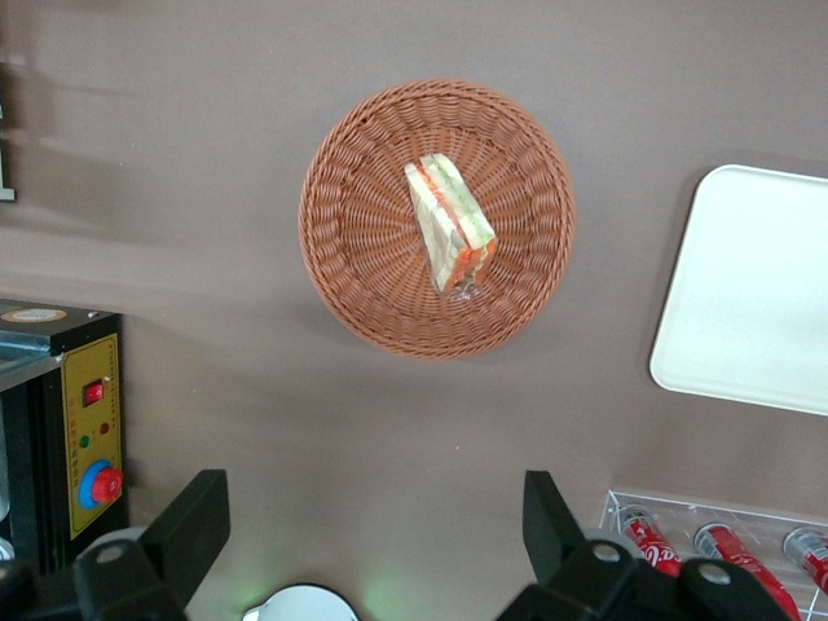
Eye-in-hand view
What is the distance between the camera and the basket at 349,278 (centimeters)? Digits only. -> 58.6
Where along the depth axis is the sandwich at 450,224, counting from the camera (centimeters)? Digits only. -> 47.2
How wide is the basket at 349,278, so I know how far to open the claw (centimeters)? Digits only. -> 29.4
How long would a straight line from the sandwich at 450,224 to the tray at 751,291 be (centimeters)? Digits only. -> 37.5
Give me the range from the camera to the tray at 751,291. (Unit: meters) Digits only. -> 0.578
